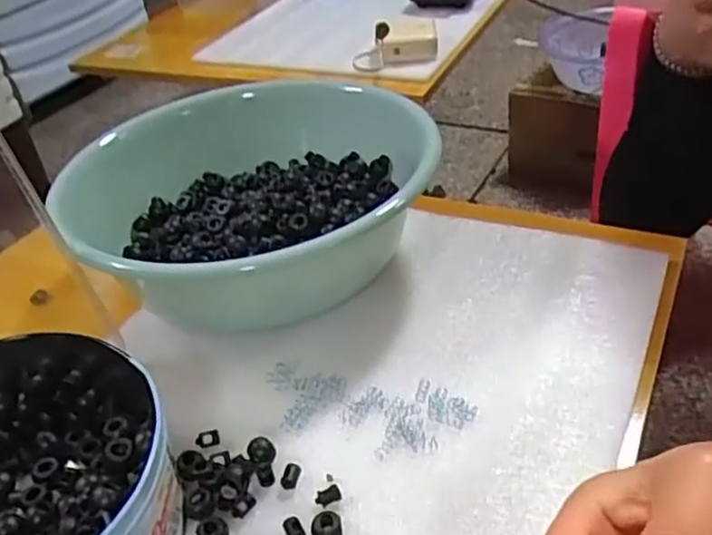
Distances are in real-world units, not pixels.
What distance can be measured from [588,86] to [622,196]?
0.526m

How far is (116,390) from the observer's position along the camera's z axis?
440mm

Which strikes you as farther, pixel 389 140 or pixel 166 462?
pixel 389 140

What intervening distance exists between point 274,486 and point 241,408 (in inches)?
2.71

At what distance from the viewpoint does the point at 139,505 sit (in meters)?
0.336

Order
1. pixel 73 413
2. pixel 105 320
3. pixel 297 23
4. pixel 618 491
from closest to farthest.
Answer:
pixel 618 491 < pixel 73 413 < pixel 105 320 < pixel 297 23

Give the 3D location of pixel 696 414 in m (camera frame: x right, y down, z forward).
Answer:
(0.468, 0.202, 0.966)

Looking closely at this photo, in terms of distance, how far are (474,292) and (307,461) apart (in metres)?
0.185

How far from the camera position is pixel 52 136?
1704 millimetres

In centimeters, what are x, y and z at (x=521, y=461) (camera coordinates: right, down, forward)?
(9.4, 10.9, 39.8)

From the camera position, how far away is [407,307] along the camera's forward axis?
512 millimetres

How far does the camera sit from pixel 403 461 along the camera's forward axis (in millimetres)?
404

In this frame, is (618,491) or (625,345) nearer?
(618,491)

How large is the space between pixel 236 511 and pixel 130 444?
0.228 feet

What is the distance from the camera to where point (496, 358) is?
460 millimetres

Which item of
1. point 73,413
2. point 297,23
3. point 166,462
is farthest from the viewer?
point 297,23

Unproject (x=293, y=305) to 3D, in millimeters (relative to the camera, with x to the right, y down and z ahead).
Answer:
(-43, 26, 485)

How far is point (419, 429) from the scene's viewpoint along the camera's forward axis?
16.47 inches

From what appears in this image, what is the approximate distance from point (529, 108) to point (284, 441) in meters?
1.052

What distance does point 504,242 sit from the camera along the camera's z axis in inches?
21.97

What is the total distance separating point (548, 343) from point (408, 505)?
0.505 feet

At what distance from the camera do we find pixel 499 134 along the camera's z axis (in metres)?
1.626

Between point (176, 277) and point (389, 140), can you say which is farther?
point (389, 140)
